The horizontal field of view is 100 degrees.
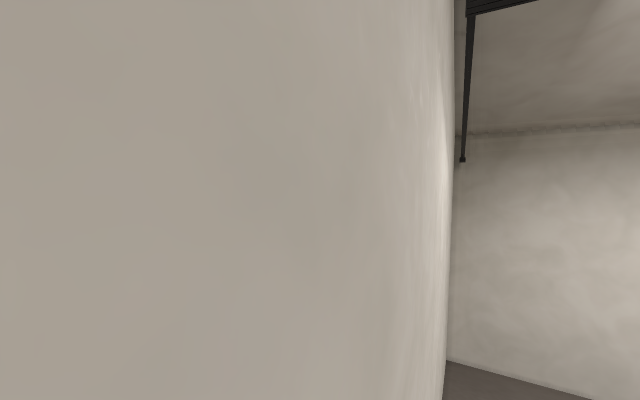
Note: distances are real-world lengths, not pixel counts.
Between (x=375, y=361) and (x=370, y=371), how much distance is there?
0.056ft

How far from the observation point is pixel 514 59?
222.7 centimetres

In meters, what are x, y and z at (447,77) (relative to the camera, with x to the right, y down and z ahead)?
(0.645, -0.619, 1.370)

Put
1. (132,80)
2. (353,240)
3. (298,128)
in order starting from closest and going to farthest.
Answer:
(132,80) → (298,128) → (353,240)

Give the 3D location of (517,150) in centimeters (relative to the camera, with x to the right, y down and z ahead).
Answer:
(240.5, -60.3, 330.1)

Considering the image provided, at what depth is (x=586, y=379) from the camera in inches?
103.71

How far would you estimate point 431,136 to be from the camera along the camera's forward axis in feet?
2.341

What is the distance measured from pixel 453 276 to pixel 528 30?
255.3 cm

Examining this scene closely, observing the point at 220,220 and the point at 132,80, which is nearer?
the point at 132,80

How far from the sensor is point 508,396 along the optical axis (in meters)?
2.429

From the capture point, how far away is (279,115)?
11.4cm

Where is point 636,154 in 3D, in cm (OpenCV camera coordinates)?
(329.6, -47.4, 282.3)

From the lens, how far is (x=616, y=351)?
258.7 centimetres

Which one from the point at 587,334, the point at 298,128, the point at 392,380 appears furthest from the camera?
the point at 587,334

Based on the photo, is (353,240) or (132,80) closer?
(132,80)

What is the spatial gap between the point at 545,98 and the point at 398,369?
333.9 centimetres

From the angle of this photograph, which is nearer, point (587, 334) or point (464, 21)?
point (464, 21)

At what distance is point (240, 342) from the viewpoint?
9.7 centimetres

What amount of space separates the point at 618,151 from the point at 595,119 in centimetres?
41.7

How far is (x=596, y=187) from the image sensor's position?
290.6cm

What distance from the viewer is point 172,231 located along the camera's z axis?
73 millimetres

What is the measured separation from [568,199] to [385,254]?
12.445ft

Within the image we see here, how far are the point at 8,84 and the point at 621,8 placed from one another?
111.44 inches
